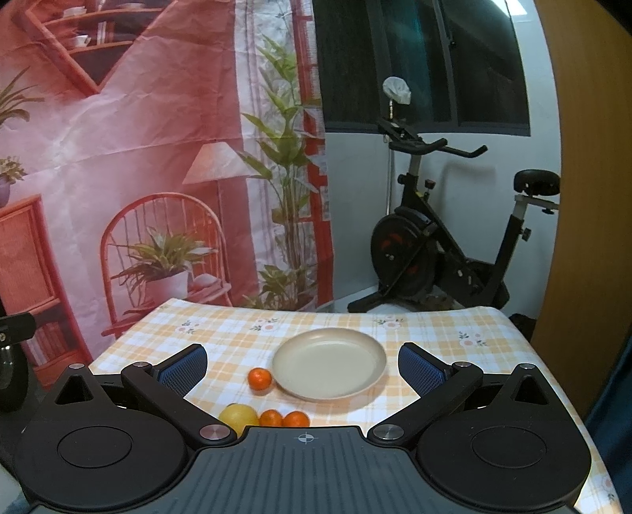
The estimated distance from the checked tablecloth near column 442, row 340 to the cream plate near column 329, row 364 is 23 centimeters.
From the camera's viewpoint, the farther of the exercise bike near column 438, row 252 and the cream plate near column 329, row 364 is the exercise bike.
The distance from the camera to the spot at pixel column 222, row 161 is 86 centimeters.
The real-world distance between the yellow citrus near column 238, row 418 and the exercise bike near column 438, row 252 is approximately 128 centimeters.
